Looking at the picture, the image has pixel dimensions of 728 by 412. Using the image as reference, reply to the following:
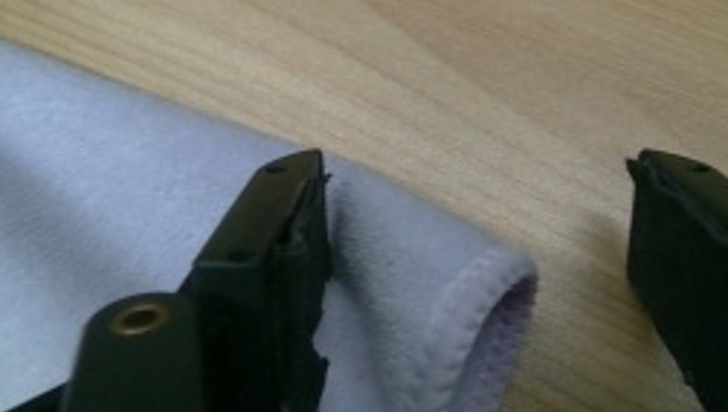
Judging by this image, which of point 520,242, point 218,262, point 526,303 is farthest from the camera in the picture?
point 520,242

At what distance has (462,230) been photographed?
0.292 feet

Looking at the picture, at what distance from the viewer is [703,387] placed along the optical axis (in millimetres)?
73

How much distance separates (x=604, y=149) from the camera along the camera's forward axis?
0.383ft

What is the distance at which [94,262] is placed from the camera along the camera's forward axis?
0.329 ft

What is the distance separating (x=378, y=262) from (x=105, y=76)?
77 millimetres

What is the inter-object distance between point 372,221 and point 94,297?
43 mm

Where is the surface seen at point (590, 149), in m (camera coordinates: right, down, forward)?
(0.043, -0.011, 0.117)

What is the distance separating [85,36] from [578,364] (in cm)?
11.8

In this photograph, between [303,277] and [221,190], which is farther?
[221,190]

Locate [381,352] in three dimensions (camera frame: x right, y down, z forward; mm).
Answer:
(3, 19, 86)

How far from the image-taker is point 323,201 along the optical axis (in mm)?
93

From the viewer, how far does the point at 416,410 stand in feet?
0.267

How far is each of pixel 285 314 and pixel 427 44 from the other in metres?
0.074

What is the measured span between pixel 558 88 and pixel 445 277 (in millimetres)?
58

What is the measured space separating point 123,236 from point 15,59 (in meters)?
0.043

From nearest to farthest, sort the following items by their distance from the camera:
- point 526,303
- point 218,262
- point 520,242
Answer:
point 218,262 < point 526,303 < point 520,242

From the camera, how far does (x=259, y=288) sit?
6.6 centimetres

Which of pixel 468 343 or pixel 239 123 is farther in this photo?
pixel 239 123

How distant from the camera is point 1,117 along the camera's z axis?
10.9 centimetres

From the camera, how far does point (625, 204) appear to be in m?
0.113

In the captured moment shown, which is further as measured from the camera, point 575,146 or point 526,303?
point 575,146

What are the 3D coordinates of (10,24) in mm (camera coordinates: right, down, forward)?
(-76, -39, 140)
